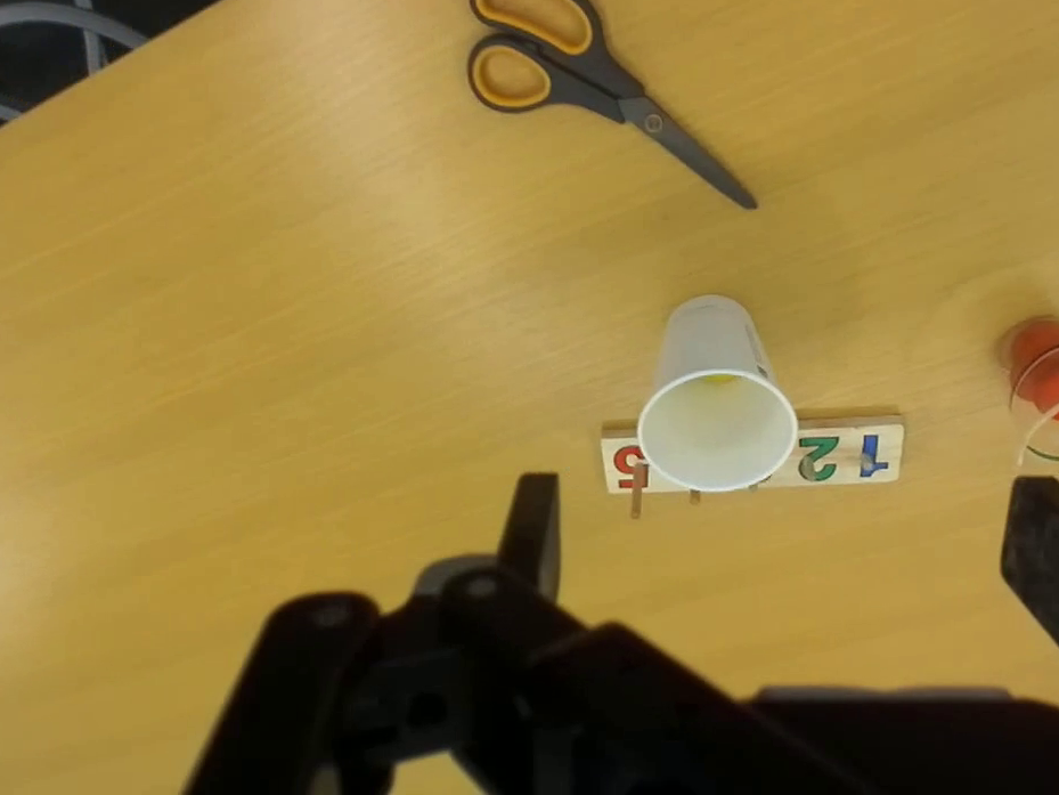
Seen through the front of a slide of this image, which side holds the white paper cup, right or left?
right
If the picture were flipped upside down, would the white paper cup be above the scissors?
yes
